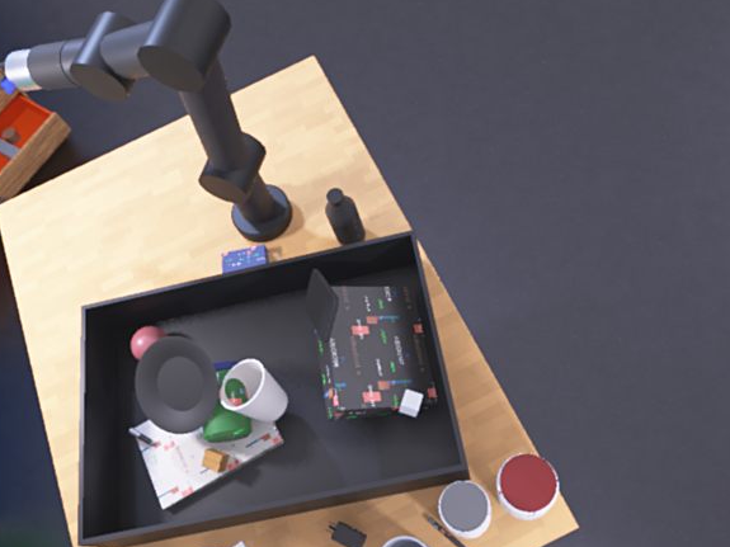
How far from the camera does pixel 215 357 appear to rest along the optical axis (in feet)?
4.092

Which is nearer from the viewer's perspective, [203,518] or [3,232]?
[203,518]

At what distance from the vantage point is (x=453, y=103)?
2.510m

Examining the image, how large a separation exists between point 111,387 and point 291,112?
66.2 cm

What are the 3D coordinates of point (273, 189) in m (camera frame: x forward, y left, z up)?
(1.336, 0.178, 0.164)

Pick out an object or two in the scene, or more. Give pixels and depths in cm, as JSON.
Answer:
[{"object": "phone", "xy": [321, 305], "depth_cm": 106.9}, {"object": "plate", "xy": [177, 385], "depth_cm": 113.1}, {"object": "pencil", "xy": [455, 541], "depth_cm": 104.8}, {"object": "bottle", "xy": [344, 217], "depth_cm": 119.3}]

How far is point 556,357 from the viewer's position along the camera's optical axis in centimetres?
206.9

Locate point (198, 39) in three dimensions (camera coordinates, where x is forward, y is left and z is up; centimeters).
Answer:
(85.3, 20.7, 29.1)

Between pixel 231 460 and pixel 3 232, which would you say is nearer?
pixel 231 460

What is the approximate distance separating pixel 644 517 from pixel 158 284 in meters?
1.425

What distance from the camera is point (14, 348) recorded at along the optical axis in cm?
240.2

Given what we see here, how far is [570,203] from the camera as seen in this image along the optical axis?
226.8 centimetres

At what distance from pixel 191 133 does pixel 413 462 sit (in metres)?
0.840

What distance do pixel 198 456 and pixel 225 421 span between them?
114 millimetres

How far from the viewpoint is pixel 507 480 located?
3.213 feet

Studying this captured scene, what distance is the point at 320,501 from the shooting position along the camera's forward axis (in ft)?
3.391

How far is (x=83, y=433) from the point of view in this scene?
1104 mm

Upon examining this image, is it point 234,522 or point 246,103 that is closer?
point 234,522
